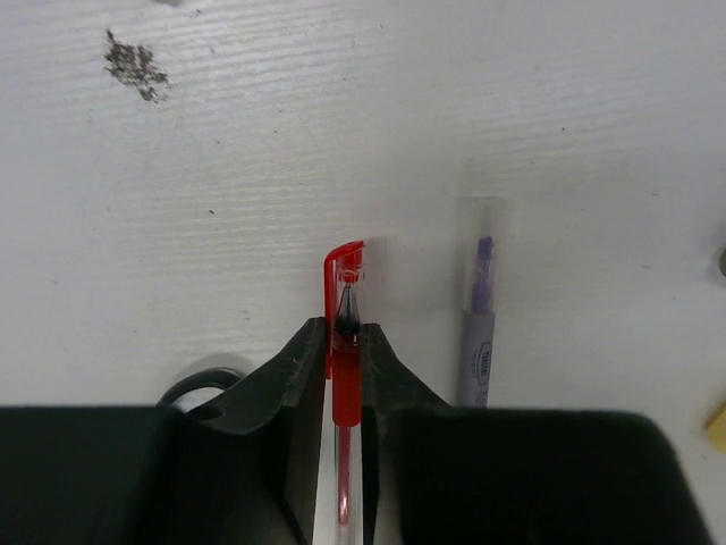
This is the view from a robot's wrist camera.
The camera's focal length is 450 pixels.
Operator: checking depth order, the surface at x=280, y=468 or the surface at x=230, y=277 nearer the camera?
Robot: The surface at x=280, y=468
Operator: Estimate how far from the lens the violet pen @ x=477, y=330 is.
Robot: 155 millimeters
Operator: For this image, determine the depth of the surface at x=33, y=75.
Robot: 135 millimeters
